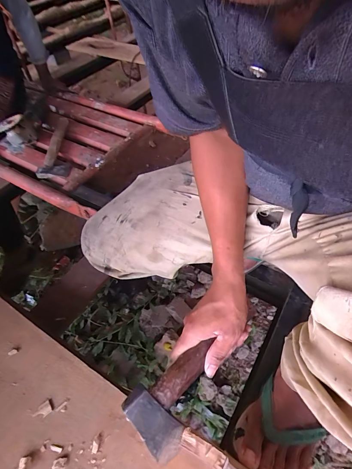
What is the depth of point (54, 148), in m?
0.888
